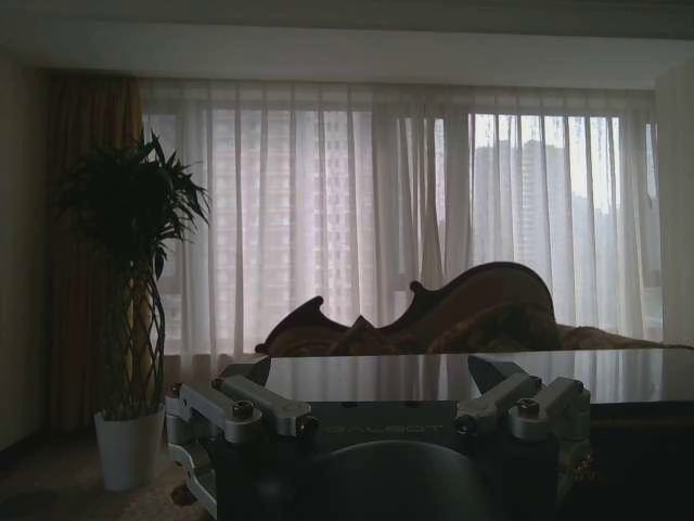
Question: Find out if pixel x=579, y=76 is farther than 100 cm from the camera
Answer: Yes

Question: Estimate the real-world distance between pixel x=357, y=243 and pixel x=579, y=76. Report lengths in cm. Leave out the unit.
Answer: 182.1

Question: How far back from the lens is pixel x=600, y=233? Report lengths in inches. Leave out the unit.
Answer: 122.4

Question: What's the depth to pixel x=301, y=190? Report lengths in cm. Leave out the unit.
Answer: 295.8

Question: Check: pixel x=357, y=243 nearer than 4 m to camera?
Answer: Yes

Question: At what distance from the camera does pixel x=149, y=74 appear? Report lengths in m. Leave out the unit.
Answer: 2.727

